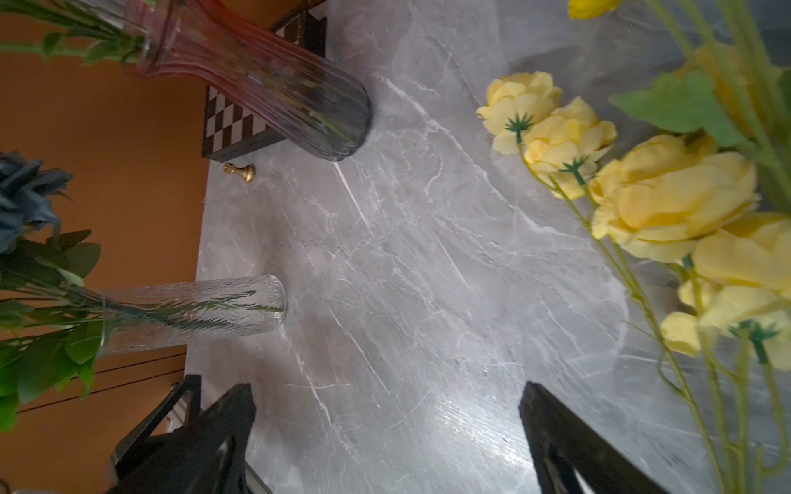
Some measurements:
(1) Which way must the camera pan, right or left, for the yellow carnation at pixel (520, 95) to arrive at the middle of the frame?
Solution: Right
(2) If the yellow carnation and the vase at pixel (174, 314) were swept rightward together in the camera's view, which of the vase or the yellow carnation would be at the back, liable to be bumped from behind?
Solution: The vase
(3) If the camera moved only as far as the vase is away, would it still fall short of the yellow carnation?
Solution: No
